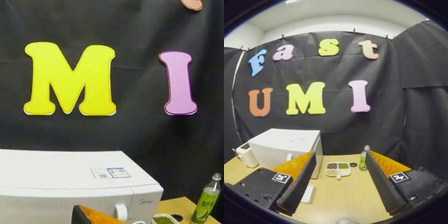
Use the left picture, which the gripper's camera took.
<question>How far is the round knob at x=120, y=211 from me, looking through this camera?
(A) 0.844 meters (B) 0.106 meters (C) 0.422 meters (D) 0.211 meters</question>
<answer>C</answer>
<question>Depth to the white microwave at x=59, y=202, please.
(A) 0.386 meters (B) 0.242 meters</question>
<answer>A</answer>
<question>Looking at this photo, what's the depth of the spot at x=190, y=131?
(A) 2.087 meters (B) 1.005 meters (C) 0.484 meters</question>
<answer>B</answer>
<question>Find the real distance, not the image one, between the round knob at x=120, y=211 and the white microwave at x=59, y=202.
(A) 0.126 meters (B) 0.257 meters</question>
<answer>A</answer>
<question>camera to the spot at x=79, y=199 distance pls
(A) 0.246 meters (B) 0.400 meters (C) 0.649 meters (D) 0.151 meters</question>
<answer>B</answer>
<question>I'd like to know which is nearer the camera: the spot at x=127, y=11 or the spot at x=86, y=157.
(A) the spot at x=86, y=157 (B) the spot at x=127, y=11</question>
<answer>A</answer>
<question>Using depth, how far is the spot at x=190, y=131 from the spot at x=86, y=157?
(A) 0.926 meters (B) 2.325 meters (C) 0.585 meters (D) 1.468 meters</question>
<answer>C</answer>
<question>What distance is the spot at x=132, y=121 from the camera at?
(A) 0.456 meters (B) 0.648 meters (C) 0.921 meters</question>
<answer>C</answer>
